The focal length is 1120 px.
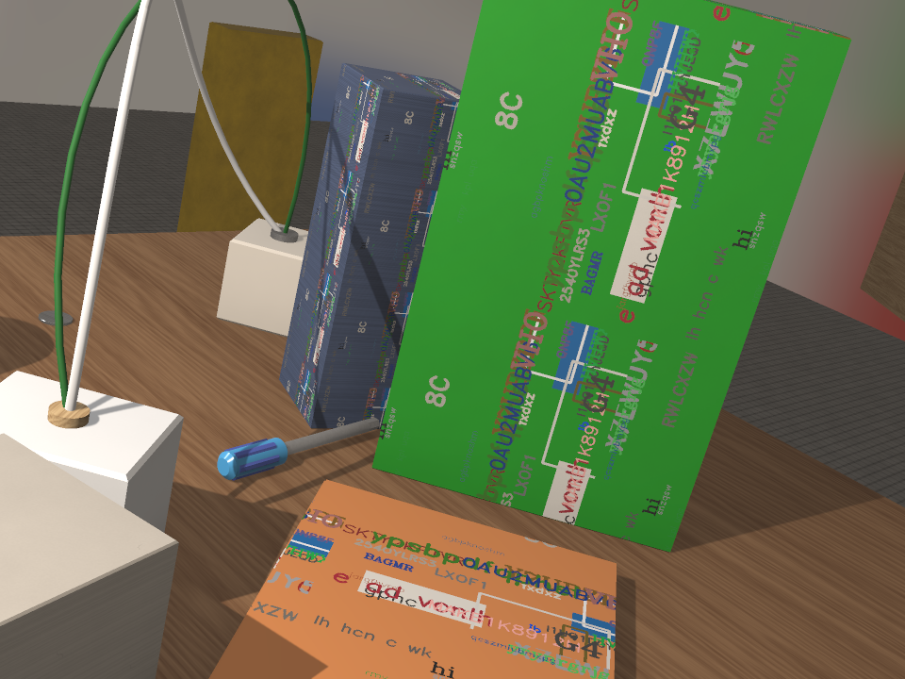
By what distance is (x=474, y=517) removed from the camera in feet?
2.161

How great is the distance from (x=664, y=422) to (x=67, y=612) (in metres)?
0.377

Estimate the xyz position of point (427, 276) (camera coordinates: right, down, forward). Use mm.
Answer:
(-14, -36, 640)

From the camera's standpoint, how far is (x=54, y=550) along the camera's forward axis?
0.381 meters

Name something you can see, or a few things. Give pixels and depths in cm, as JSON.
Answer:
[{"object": "screwdriver", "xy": [279, 451], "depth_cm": 64.8}, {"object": "coin", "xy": [49, 318], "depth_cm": 77.1}]

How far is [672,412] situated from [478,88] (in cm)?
21.4

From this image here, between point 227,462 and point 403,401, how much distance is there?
110 millimetres

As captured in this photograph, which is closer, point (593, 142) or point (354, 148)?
point (593, 142)

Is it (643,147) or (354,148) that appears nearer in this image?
(643,147)

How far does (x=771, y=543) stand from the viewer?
718 mm

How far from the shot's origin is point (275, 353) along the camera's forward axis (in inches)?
31.97

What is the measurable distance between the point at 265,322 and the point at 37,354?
175mm

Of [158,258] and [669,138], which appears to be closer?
[669,138]

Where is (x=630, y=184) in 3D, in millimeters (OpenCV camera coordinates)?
(96, -84, 607)

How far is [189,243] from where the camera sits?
0.990m

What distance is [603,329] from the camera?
2.083 feet

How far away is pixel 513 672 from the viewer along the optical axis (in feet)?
1.653

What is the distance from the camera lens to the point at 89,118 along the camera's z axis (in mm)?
5165
